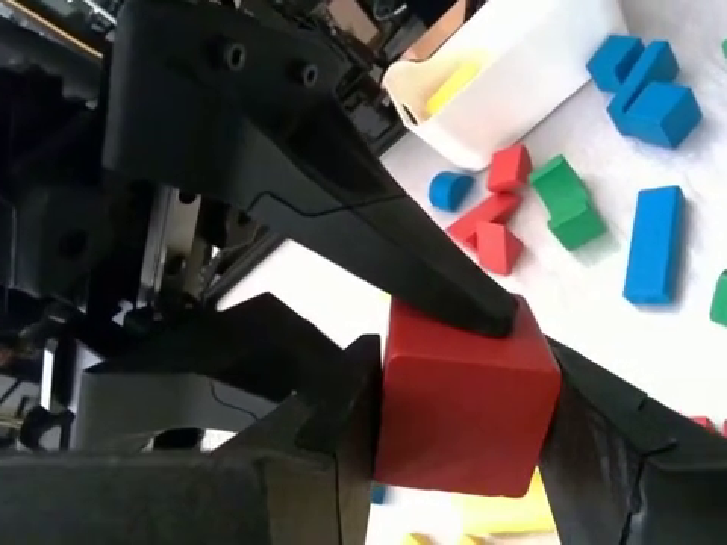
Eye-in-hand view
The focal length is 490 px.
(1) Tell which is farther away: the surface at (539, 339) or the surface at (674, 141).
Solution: the surface at (674, 141)
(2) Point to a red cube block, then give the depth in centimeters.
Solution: (465, 400), 8.4 centimeters
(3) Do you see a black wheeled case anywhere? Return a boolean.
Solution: false
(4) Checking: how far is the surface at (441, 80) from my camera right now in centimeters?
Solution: 50.5 centimeters
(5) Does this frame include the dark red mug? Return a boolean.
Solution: false
